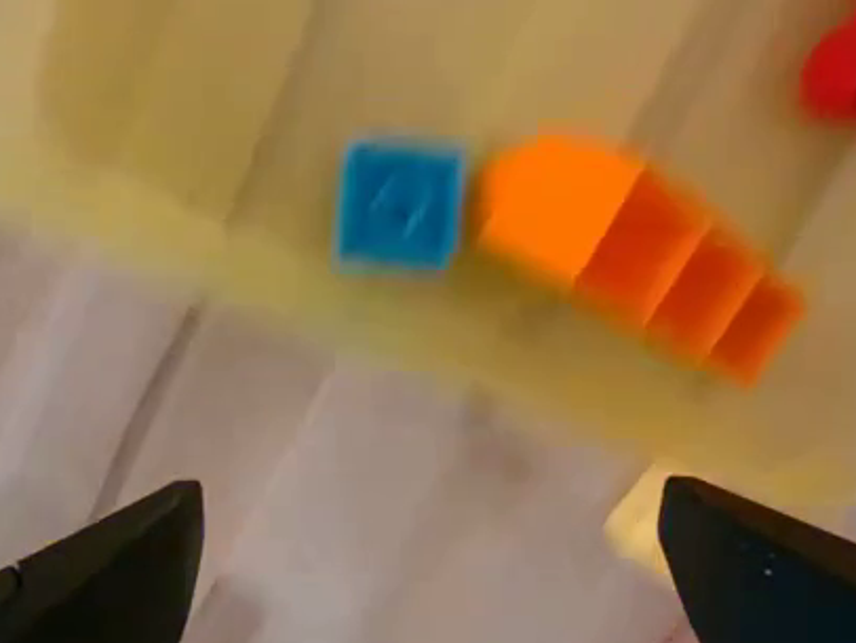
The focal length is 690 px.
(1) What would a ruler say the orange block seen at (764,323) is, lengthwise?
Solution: Somewhere around 28 mm.
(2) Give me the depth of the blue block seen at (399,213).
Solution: About 183 mm from the camera.
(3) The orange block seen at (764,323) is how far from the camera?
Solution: Looks like 181 mm.
